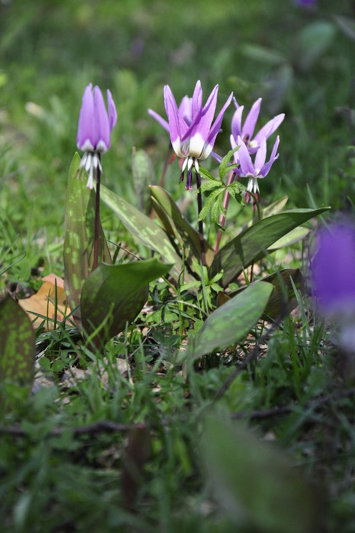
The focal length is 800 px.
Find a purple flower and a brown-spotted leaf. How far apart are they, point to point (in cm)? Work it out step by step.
Purple flower: pixel (195, 129), depth ≈ 31.2 cm
Brown-spotted leaf: pixel (116, 295), depth ≈ 30.0 cm
Offset across the image ≈ 7.1 cm
Depth offset = 31.2 − 30.0 = 1.2 cm
Distance = √(offset across the image² + depth offset²) = √(7.1² + 1.2²) = 7.2 cm
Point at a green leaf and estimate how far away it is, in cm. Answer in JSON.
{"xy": [79, 237], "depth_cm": 32.6}
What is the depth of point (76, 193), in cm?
32.4
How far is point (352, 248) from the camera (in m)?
0.258
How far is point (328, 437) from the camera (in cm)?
26.7
